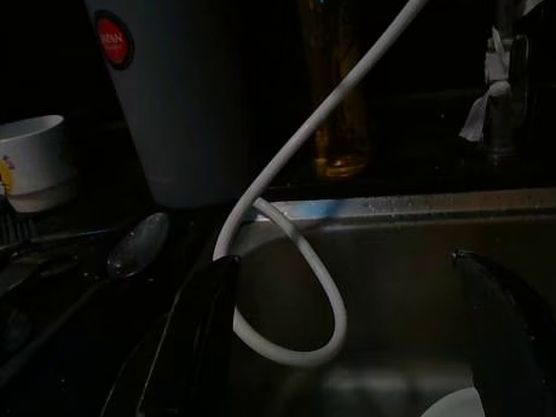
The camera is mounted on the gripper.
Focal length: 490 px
### Which of the point at (x=187, y=79) and the point at (x=22, y=347) is at the front, depth-wise? Return JSON.
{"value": "point at (x=22, y=347)"}

### which one closer to camera, the point at (x=3, y=167) or the point at (x=186, y=36)? Return JSON.
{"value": "point at (x=186, y=36)"}

### Please tell me the depth of the point at (x=204, y=218) as seen from the camera. Give it in centimetres. Return JSON.
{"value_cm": 43.2}

### Need depth of the point at (x=537, y=210) from the camera. Give it in centimetres. Return JSON.
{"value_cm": 40.4}

